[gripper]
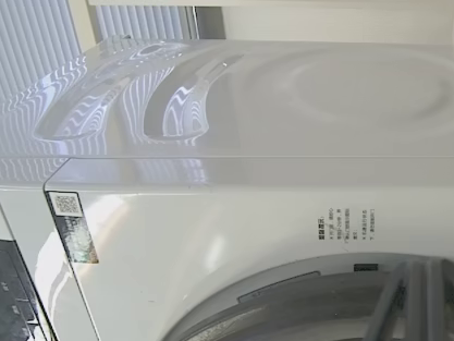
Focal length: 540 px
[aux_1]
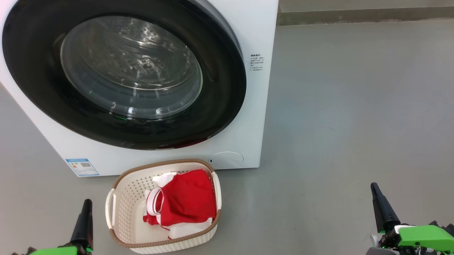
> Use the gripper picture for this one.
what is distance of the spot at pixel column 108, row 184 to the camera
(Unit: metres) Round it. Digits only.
0.43
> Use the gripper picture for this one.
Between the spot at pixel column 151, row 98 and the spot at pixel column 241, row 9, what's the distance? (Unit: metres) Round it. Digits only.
0.61
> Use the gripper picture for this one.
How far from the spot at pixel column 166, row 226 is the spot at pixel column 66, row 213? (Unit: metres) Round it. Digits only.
0.07
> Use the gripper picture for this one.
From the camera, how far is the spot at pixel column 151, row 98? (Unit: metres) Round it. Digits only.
0.56
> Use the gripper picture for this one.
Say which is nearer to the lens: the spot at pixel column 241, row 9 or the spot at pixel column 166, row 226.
spot at pixel column 166, row 226
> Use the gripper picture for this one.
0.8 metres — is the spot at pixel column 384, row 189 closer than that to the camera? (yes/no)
Yes
